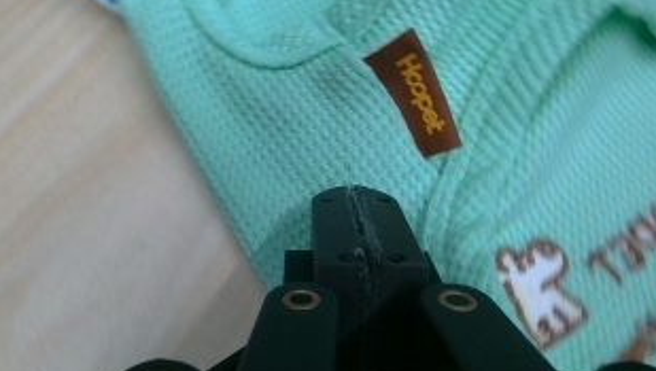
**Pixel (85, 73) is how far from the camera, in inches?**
5.0

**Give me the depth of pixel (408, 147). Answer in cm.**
10.2

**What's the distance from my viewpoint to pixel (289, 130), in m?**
0.100

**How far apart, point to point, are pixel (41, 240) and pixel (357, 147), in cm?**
8.1

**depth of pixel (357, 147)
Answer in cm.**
10.0

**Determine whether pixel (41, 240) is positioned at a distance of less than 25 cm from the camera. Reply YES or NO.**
YES

